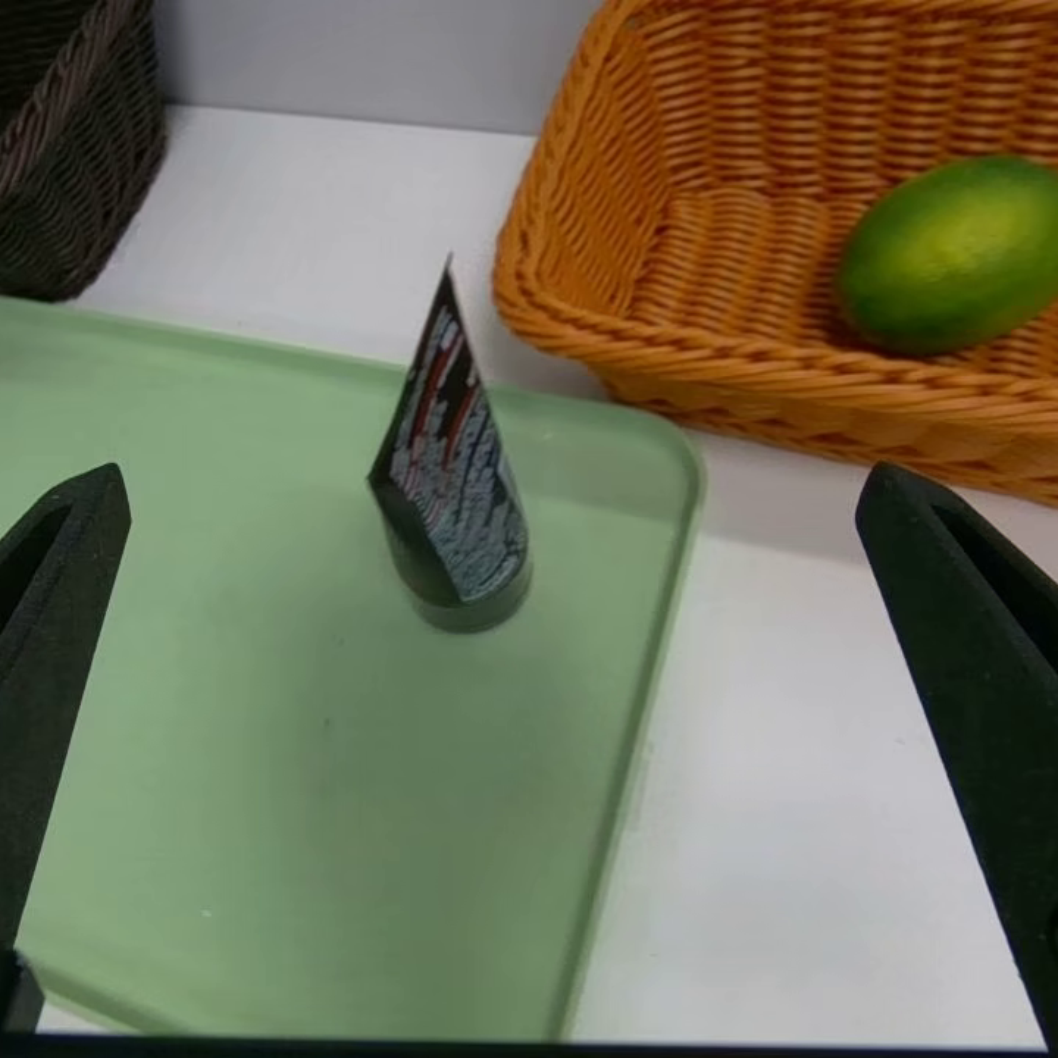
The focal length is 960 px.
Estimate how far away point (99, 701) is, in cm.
36.7
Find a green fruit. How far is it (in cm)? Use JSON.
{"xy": [964, 252], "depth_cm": 32.1}
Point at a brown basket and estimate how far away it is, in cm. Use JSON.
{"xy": [748, 112], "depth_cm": 40.6}
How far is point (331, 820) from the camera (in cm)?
32.9
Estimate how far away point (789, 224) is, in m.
0.415
